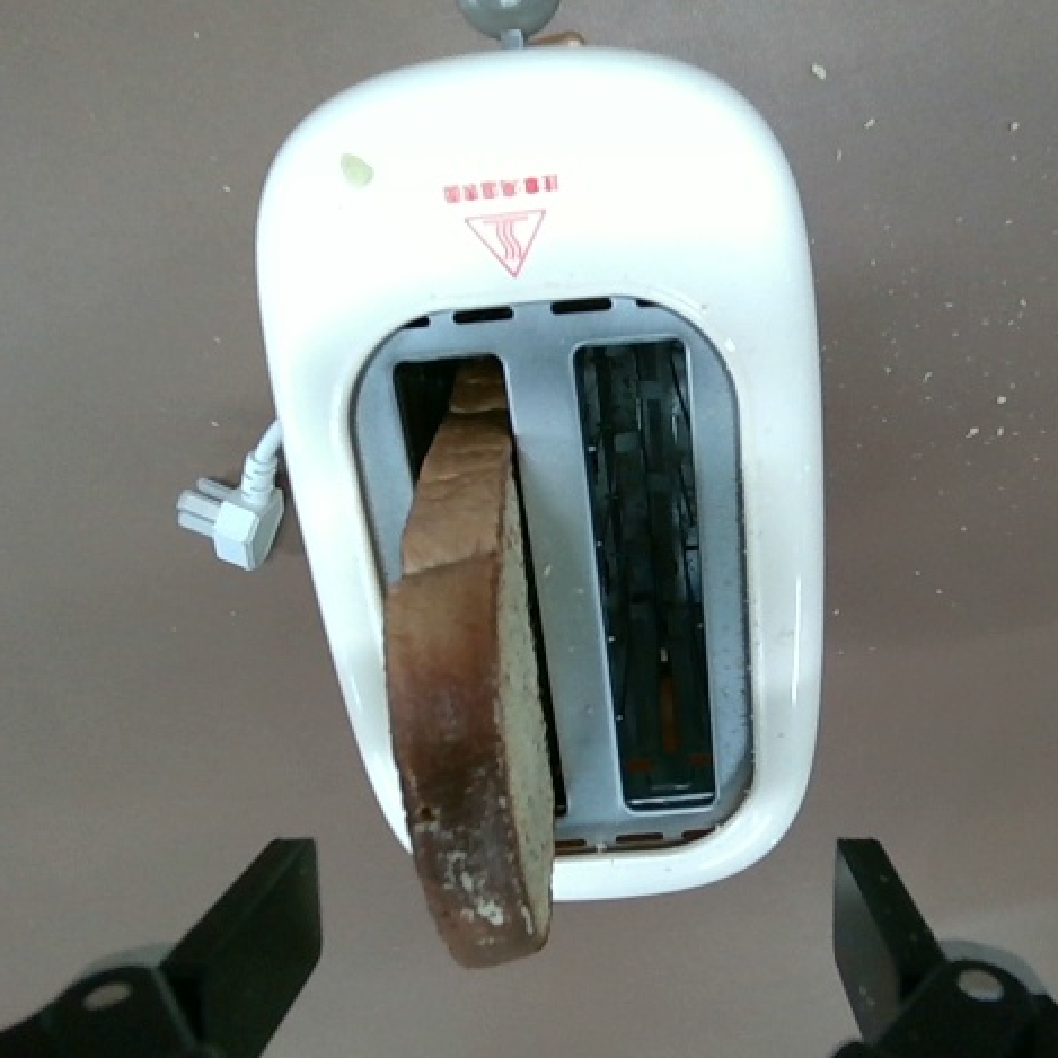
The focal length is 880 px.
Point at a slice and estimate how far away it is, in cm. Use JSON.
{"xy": [463, 691], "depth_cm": 15.0}
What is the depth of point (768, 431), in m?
0.200
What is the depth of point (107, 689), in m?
0.411
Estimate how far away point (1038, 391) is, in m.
0.361
